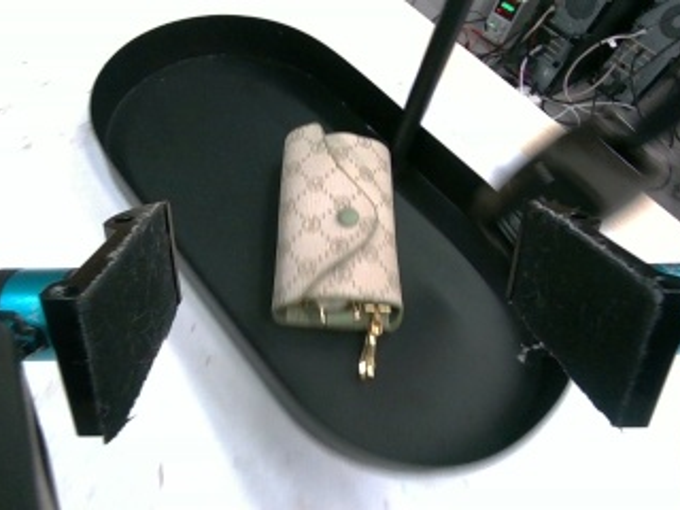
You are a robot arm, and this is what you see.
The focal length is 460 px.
<question>I'd like to know how much farther the black oval tray near (177, 128) is than point (491, 428) from where the camera is.</question>
<answer>The black oval tray near (177, 128) is more remote from the camera than point (491, 428) by 2.6 inches.</answer>
<question>I'd like to know how much farther point (179, 66) is than point (455, 370) from where the camera is.</question>
<answer>Point (179, 66) is more remote from the camera than point (455, 370) by 3.0 inches.</answer>
<question>I'd like to know how much farther point (666, 239) is than point (145, 162) from where the camera is.</question>
<answer>Point (666, 239) is more remote from the camera than point (145, 162) by 2.3 inches.</answer>
<question>What's the distance to point (494, 317) from the camera position?</question>
<answer>The image puts point (494, 317) at a depth of 9.4 inches.</answer>
<question>Where along the depth axis is point (381, 149), counting from the camera?</question>
<answer>From the viewpoint of this photo, point (381, 149) is 10.1 inches away.</answer>
